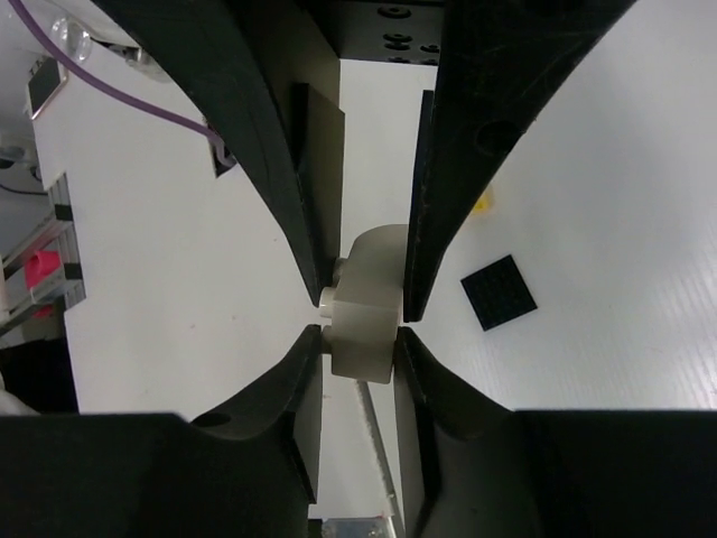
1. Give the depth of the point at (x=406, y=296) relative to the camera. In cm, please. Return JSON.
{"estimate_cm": 13.1}
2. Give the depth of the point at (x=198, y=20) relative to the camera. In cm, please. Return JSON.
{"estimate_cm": 6.5}
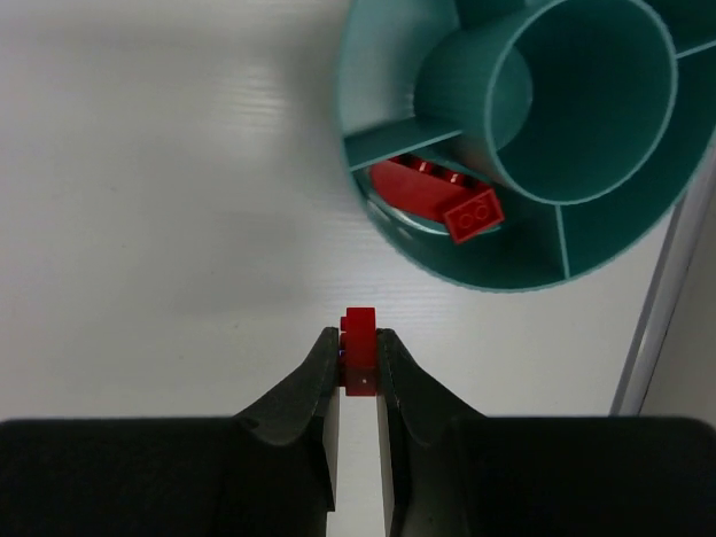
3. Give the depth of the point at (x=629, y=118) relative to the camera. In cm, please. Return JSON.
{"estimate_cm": 15.4}
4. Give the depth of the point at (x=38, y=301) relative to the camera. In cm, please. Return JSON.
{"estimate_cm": 26.0}
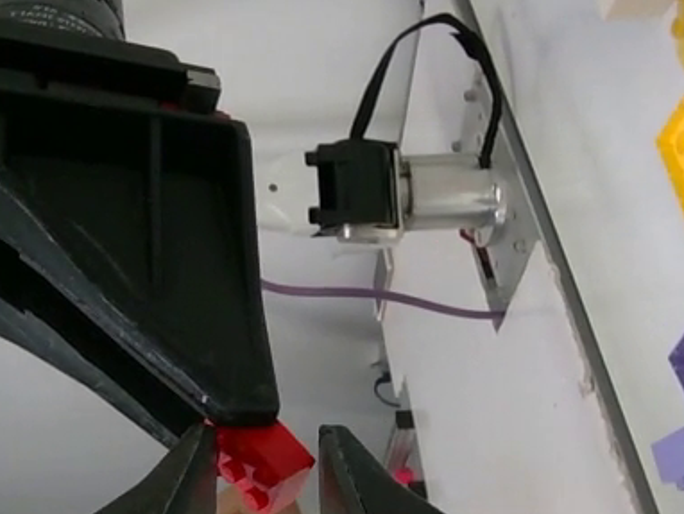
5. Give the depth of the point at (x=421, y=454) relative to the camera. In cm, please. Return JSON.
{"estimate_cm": 97.8}
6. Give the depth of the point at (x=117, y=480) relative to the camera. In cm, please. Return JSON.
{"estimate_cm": 162.2}
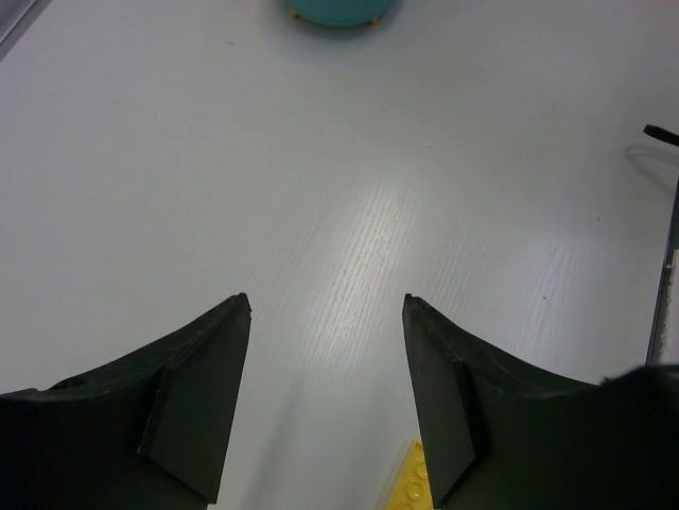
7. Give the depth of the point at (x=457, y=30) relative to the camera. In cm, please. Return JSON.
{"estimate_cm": 45.7}
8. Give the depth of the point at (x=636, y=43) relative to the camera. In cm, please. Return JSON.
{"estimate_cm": 45.5}
